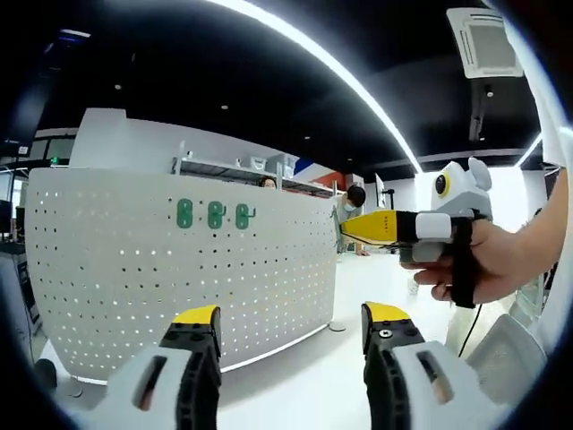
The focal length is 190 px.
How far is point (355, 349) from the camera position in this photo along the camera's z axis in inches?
13.96

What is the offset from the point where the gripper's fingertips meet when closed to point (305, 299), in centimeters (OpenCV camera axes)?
(4.3, 14.7, 30.8)

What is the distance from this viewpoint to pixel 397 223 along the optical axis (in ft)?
0.437

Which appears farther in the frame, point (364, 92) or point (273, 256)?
point (364, 92)

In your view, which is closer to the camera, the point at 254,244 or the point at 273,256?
the point at 254,244

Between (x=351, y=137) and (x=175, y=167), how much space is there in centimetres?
310.0

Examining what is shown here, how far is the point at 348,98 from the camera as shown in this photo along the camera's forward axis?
7.275 feet

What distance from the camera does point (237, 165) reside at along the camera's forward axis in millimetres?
2469

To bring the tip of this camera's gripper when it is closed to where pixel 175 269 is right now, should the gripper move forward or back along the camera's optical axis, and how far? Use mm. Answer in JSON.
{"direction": "forward", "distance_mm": 118}

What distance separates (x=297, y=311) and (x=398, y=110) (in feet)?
10.861

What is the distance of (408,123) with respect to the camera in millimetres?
2649

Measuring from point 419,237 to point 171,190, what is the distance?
0.306 m

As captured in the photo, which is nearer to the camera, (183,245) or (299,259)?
(183,245)

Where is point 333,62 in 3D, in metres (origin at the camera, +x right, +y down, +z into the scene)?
(0.426, -1.501, 1.323)

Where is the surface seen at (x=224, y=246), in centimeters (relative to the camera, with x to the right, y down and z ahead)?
(-10.8, 4.7, 29.9)

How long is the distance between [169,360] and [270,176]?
2.869 metres

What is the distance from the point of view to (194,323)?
7.4 centimetres

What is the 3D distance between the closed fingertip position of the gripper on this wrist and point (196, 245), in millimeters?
200

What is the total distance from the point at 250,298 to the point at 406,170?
19.384 feet

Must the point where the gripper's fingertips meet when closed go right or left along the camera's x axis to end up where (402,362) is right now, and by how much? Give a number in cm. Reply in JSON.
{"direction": "right", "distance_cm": 4.8}

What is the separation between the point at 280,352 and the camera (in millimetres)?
363

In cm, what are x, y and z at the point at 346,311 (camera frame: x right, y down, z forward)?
(20.2, 32.4, 58.6)

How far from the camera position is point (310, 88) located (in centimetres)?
204.1

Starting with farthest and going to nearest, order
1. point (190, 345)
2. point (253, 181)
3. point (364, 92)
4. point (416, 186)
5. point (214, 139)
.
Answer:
point (416, 186), point (253, 181), point (214, 139), point (364, 92), point (190, 345)

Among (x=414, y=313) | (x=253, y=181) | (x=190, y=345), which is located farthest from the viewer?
(x=253, y=181)

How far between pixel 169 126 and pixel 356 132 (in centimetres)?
321.4

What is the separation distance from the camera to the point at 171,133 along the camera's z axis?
2.207 metres
